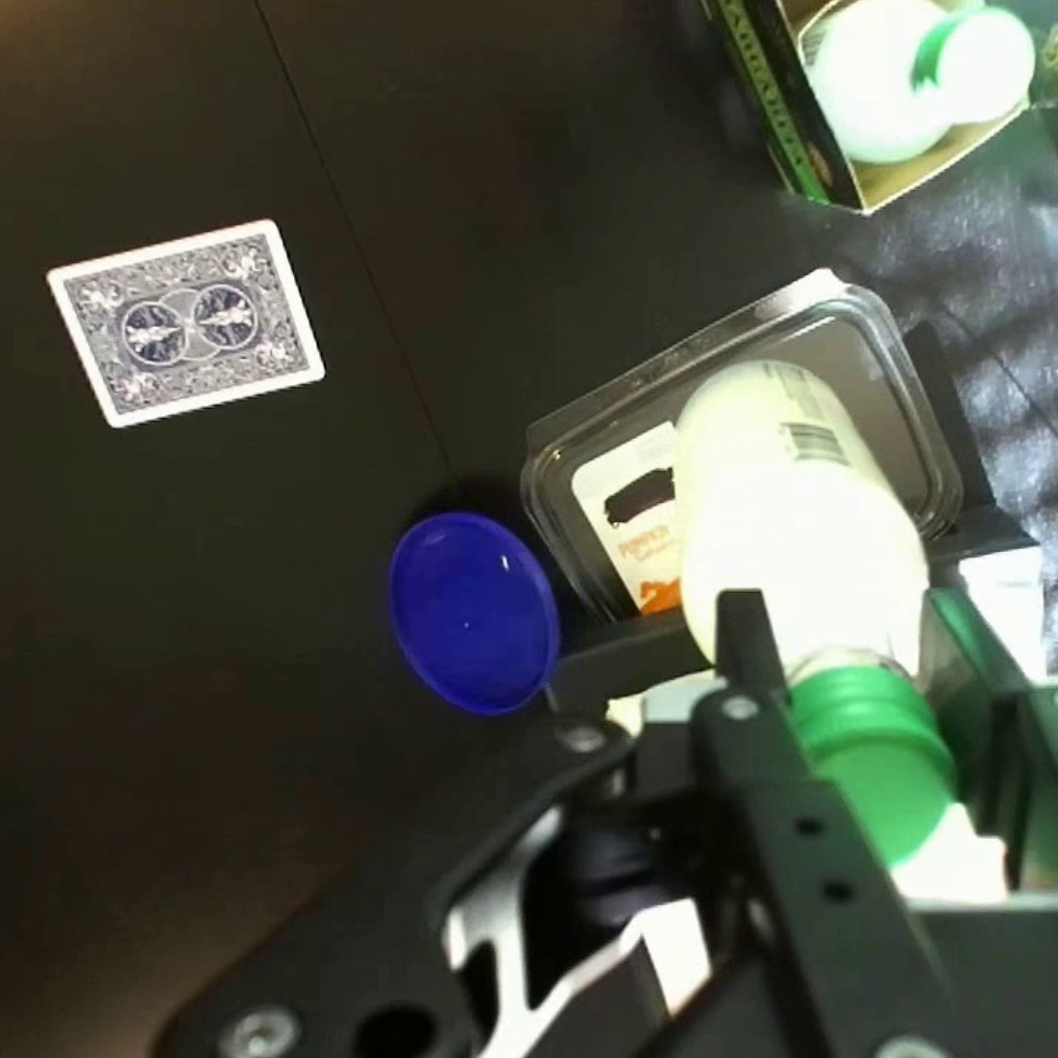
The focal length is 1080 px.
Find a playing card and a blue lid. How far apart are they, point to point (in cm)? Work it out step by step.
Playing card: at (181, 309), depth ≈ 42.5 cm
Blue lid: at (468, 589), depth ≈ 47.2 cm
Difference across the image ≈ 15.4 cm
Depth difference = 47.2 - 42.5 = 4.7 cm
Distance = √(difference across the image² + depth difference²) = √(15.4² + 4.7²) = 16.1 cm
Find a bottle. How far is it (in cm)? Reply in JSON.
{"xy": [920, 69], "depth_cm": 27.9}
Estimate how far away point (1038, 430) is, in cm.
47.8
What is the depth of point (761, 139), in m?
0.42
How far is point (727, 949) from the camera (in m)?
0.10
